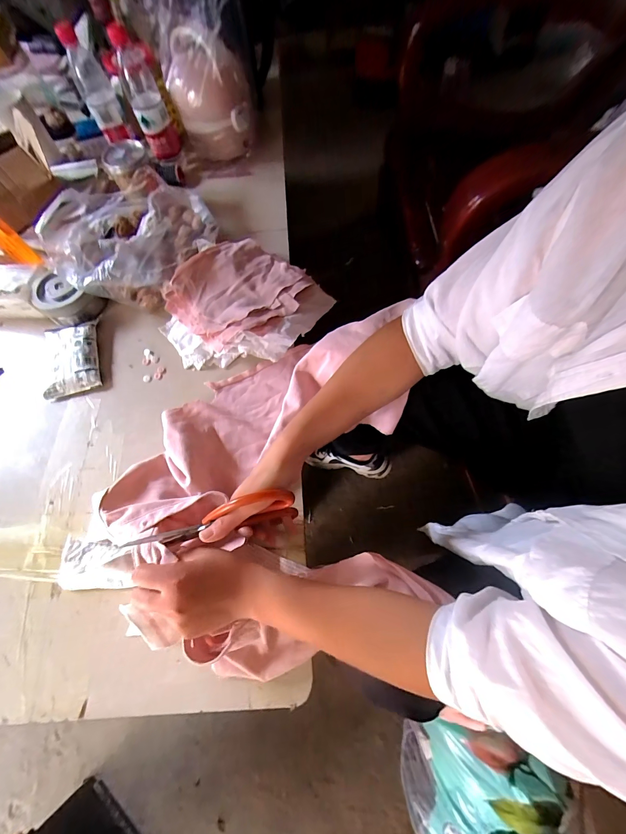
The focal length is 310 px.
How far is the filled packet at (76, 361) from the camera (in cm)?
55.0
